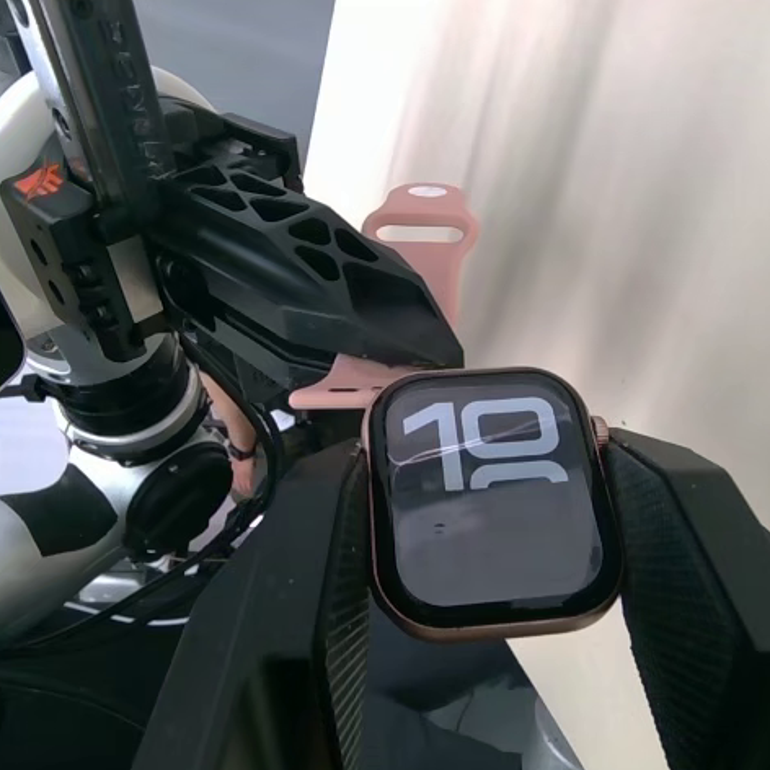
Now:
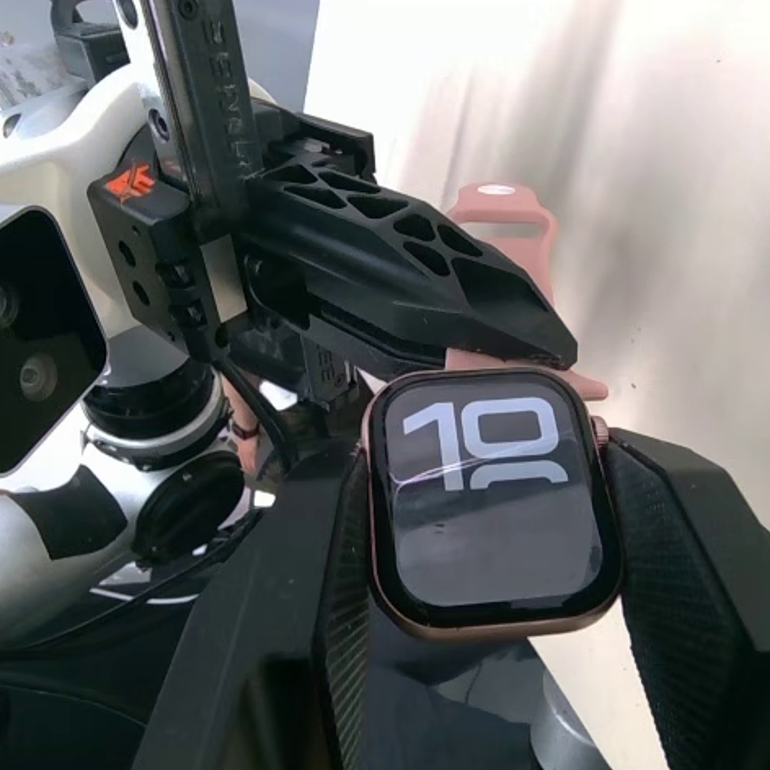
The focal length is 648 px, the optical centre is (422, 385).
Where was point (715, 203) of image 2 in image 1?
[713, 226]
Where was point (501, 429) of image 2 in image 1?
moved
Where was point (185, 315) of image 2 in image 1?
moved
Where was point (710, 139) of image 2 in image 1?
[709, 164]
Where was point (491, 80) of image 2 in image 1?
[500, 107]
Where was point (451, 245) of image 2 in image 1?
moved
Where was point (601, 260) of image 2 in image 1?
[601, 281]
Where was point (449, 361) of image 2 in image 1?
moved
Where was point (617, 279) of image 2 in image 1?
[616, 300]
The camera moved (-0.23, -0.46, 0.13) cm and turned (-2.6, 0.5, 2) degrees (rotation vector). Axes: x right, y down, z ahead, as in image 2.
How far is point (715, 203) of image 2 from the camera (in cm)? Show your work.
Same point in image 1: (713, 226)
Lens distortion: small
Corrected for the turn = (713, 226) rotated by (2.6, -0.5, -2) degrees = (704, 185)
Shift in y = 185 - 203 = -18 px
Pixels from centre = 185 - 385 = -200 px
Depth = (focal length · move down - pixels from centre · move ahead) / shift = (648 · (-0.46) - (-200) · 0.13) / (-18) = (-298.08 - (-26)) / (-18) = -272.08 / (-18) = 15.1 cm
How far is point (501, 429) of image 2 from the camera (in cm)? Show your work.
Same point in image 1: it moved, so can't triangulate
Depth ≈ 9.8 cm
